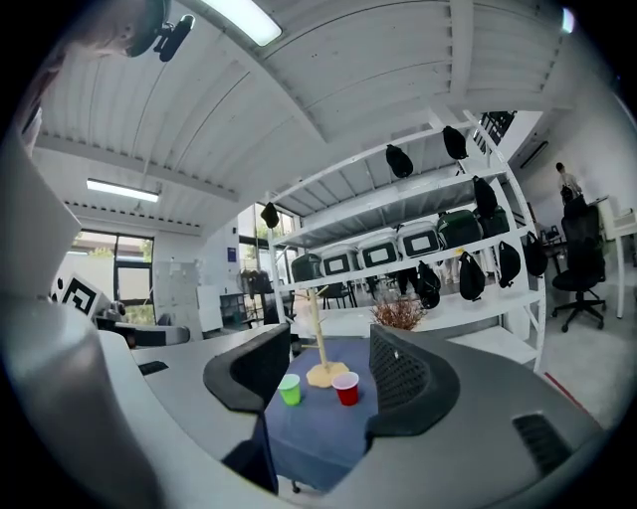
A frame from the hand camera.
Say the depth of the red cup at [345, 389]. Around 0.299m.
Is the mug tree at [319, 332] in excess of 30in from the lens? No.
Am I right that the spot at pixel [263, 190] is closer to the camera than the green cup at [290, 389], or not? No.
